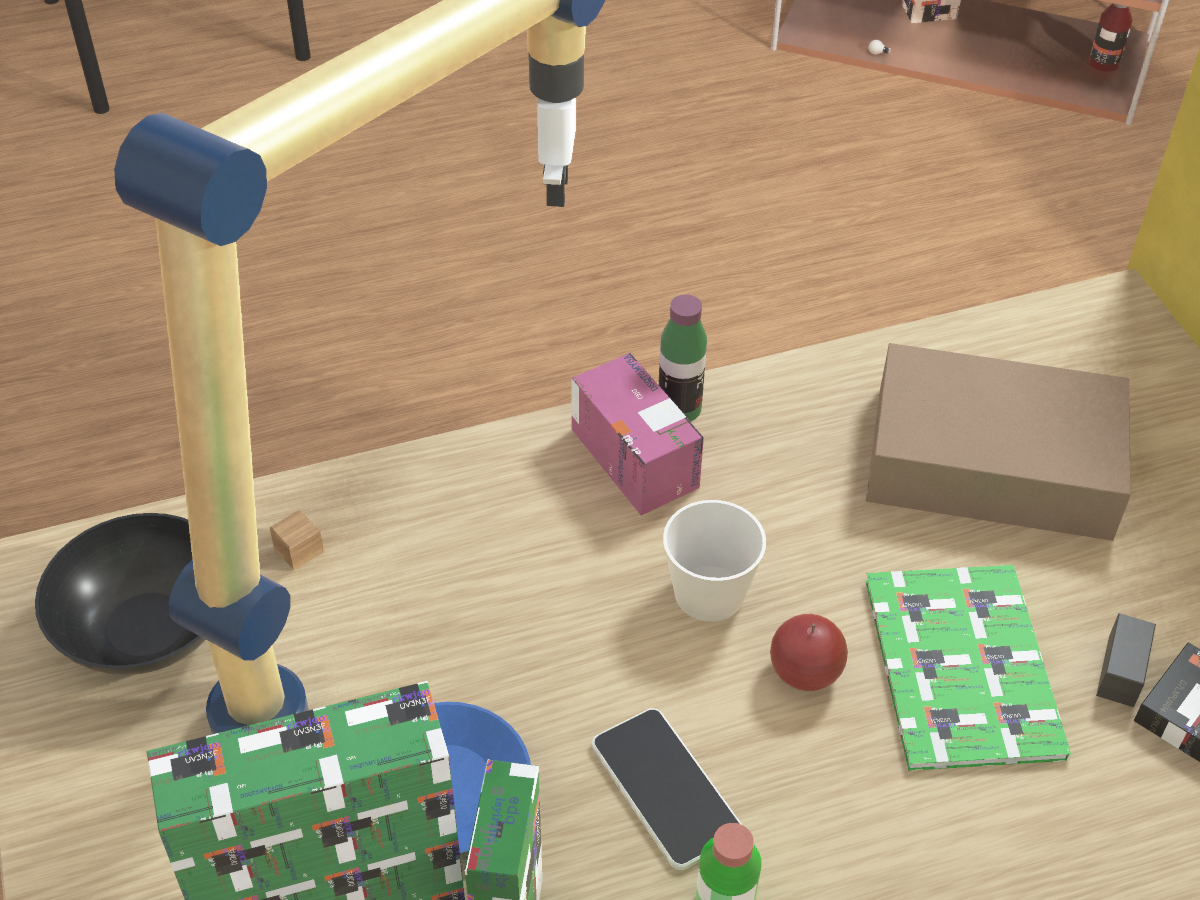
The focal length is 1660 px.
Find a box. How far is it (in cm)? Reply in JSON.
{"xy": [506, 835], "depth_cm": 116.4}
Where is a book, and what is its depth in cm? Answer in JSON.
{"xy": [965, 668], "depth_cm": 145.9}
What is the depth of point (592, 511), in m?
1.59
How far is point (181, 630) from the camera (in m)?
1.49
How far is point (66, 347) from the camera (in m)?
2.59
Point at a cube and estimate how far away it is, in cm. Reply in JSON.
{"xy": [296, 539], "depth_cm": 152.0}
